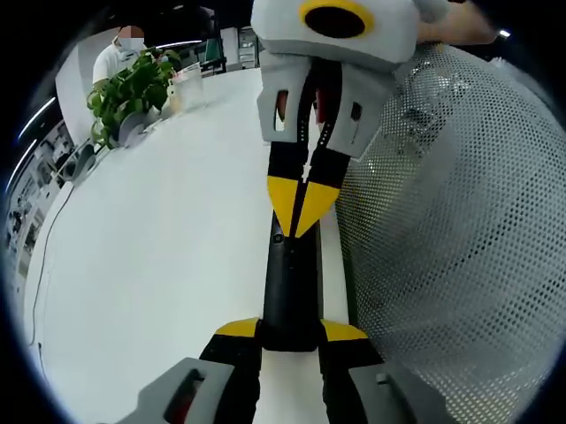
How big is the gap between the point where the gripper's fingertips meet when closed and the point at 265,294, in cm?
1.8

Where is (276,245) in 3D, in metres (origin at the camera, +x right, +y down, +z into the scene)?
(-0.013, 0.012, 0.143)

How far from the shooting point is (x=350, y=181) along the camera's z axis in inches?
7.39

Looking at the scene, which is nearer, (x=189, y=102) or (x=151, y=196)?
(x=151, y=196)

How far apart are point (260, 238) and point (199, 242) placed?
61 millimetres

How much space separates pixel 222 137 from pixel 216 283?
25.2cm

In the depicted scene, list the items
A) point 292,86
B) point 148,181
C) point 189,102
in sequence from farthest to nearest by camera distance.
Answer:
point 189,102 → point 148,181 → point 292,86

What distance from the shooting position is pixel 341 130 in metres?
0.10

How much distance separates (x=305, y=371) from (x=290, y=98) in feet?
0.58

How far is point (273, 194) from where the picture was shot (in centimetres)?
12.0

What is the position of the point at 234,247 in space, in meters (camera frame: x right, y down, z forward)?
(-0.052, 0.016, 0.160)

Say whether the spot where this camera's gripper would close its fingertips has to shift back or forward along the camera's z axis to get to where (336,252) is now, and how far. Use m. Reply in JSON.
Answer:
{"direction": "forward", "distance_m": 0.033}

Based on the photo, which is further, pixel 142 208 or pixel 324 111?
pixel 142 208

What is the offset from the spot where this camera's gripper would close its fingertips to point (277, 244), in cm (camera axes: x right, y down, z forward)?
(-1.0, -3.9, 1.9)

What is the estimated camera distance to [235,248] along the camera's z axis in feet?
0.52

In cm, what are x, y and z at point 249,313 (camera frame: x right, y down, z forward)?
(-3.3, 6.3, 12.8)

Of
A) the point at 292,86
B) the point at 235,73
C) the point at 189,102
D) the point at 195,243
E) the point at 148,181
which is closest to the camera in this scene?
the point at 292,86

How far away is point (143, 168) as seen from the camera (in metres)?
0.24

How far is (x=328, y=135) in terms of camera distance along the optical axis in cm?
10.1

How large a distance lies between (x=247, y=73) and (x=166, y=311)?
118.7 cm

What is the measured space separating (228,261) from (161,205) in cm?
13.1

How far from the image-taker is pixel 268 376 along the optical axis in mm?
101

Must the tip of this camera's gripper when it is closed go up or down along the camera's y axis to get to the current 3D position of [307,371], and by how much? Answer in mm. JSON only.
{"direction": "down", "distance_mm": 49}

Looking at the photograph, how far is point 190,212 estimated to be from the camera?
0.18 m

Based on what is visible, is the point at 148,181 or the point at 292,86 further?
the point at 148,181

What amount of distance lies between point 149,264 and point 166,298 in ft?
0.15

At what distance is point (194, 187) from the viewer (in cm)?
20.6
